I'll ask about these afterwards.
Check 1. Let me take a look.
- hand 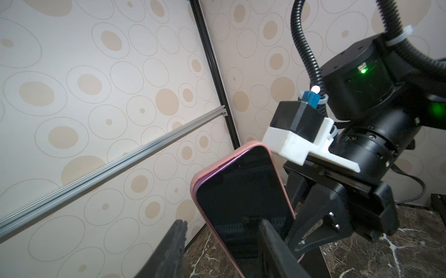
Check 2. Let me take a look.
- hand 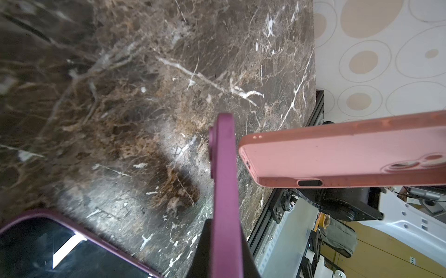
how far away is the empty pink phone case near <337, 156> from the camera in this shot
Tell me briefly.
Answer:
It's 4.5 inches away.
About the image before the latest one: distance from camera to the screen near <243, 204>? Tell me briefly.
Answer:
About 5.4 inches.
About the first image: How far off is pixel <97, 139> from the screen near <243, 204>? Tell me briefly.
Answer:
They're about 21.0 inches apart.
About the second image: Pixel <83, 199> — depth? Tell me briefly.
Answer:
Approximately 4.1 inches.
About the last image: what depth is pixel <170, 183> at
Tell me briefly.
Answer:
I'd estimate 5.9 inches.
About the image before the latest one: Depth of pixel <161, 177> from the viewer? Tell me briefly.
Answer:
It's roughly 24.7 inches from the lens.
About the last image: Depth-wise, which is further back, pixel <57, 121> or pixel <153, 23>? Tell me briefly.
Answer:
Farther: pixel <153, 23>
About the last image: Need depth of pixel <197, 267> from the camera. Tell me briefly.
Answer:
Roughly 2.4 inches.
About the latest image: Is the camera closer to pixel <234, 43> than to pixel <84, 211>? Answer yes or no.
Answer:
no
